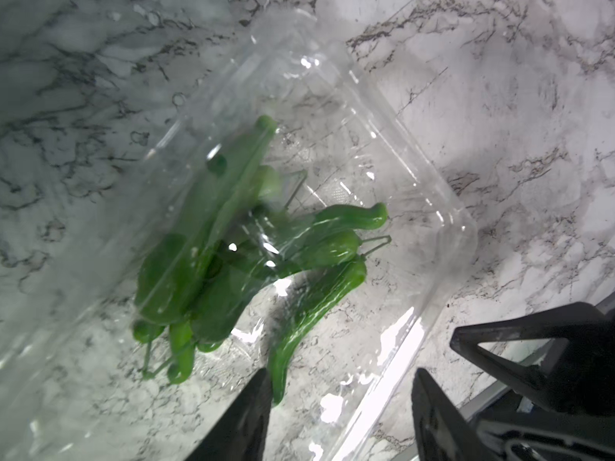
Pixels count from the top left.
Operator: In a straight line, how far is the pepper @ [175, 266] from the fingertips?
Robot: Looks like 79 mm.
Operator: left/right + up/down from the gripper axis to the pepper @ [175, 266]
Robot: The sideways and vertical offset from the gripper's axis to the pepper @ [175, 266] is 68 mm to the left and 27 mm up.
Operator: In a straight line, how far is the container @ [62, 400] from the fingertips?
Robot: Looks like 132 mm.
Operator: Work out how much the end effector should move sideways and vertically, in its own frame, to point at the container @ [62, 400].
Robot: Shift 127 mm to the left and 31 mm down.
